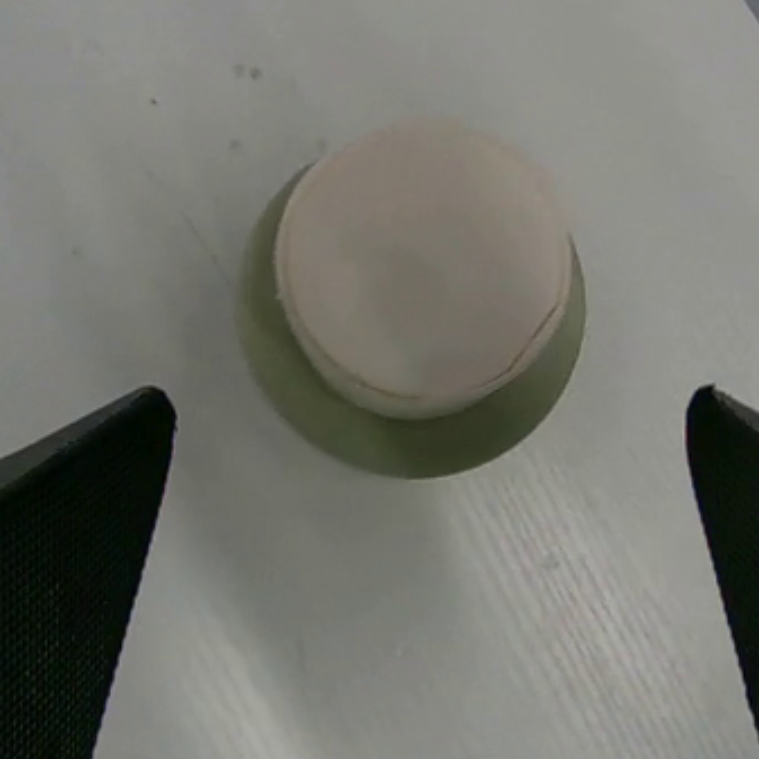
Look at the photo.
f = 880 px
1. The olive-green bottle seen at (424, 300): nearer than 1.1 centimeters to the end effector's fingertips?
Nope
